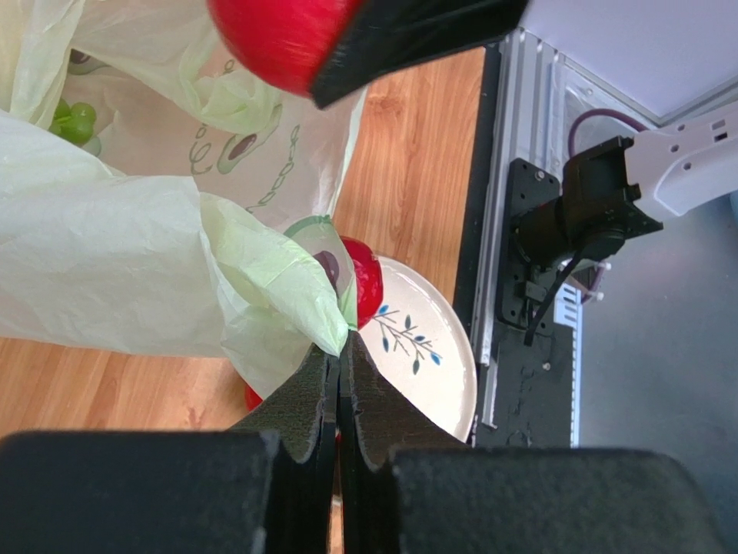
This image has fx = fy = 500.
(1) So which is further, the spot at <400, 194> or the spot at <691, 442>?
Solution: the spot at <691, 442>
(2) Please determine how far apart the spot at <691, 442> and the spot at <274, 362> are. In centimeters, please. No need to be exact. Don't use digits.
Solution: sixty-two centimetres
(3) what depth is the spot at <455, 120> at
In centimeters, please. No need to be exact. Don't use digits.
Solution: fifty-six centimetres
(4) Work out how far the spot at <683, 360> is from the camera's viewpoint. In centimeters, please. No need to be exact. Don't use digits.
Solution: sixty-three centimetres
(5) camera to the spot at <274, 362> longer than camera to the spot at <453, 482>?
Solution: yes
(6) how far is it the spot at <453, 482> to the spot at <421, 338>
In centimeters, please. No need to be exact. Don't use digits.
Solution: forty-two centimetres
